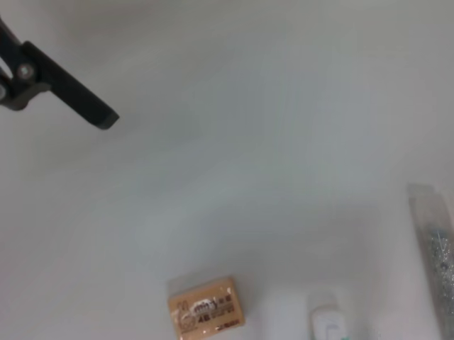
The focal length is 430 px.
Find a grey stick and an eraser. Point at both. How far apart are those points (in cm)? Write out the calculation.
Grey stick: pixel (434, 248), depth ≈ 21.1 cm
Eraser: pixel (206, 309), depth ≈ 19.9 cm
Gap in the image plane ≈ 11.3 cm
Depth gap = 21.1 - 19.9 = 1.2 cm
Straight-line distance = √(gap in the image plane² + depth gap²) = √(11.3² + 1.2²) = 11.4 cm
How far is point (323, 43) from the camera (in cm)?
22.9
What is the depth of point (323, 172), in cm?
21.9
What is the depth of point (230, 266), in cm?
21.2
